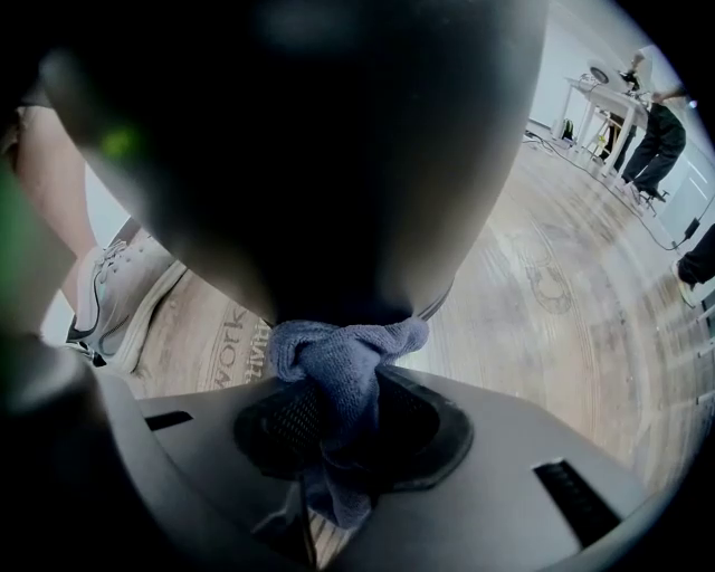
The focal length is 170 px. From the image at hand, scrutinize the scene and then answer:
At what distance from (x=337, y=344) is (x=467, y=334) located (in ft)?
0.33

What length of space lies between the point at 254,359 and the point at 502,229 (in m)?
0.30

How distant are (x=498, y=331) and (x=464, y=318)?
3.2 cm

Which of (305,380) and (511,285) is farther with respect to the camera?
(511,285)

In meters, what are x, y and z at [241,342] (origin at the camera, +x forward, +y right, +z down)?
(0.138, -0.106, 0.056)

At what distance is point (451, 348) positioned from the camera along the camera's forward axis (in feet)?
0.36

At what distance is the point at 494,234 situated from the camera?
0.16 m

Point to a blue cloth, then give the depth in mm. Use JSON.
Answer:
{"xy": [341, 359], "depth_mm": 77}

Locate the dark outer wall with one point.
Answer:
(336, 169)

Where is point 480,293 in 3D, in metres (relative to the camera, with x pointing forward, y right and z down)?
(0.128, 0.111, 0.009)

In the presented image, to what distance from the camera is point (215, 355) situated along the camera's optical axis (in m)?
0.13

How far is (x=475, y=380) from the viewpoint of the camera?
95mm

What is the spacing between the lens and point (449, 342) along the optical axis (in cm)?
11.3

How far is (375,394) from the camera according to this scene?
82 mm

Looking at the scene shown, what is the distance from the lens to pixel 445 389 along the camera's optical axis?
61 millimetres

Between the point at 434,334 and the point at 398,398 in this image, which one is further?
the point at 434,334

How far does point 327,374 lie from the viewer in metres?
0.07

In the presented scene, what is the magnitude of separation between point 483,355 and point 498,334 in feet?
0.08

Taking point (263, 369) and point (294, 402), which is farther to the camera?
point (263, 369)
